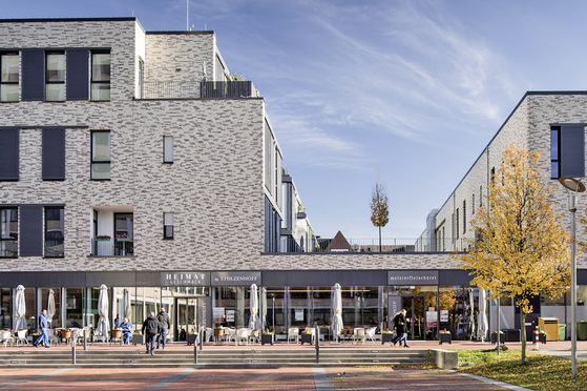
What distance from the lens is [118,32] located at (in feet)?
122

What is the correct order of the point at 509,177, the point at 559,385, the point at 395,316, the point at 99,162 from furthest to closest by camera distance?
the point at 99,162 → the point at 395,316 → the point at 509,177 → the point at 559,385

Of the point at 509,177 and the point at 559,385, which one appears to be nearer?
the point at 559,385

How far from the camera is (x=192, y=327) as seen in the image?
120 ft

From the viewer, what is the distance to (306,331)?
111 ft

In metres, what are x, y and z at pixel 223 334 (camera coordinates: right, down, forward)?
(-3.38, 6.72, 34.01)

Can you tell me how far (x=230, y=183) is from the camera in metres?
37.0

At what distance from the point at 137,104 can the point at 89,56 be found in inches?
139

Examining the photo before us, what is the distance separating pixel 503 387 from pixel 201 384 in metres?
8.04

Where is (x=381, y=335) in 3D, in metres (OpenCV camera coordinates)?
(4.18, 6.64, 32.93)

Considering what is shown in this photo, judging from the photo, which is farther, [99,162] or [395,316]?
[99,162]

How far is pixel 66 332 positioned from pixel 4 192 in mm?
9139

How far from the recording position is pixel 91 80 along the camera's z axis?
123ft

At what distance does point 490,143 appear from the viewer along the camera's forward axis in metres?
45.4

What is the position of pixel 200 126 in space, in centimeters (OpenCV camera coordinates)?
(-489, -361, 3717)

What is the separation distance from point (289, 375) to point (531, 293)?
860 centimetres

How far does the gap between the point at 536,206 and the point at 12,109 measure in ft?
90.6

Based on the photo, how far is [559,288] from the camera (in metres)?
23.1

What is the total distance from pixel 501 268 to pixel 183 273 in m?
19.1

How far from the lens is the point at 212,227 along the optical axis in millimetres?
36722

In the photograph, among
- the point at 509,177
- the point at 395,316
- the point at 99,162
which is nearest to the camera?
the point at 509,177

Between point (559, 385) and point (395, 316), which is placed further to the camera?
point (395, 316)

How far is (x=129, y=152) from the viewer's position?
122ft
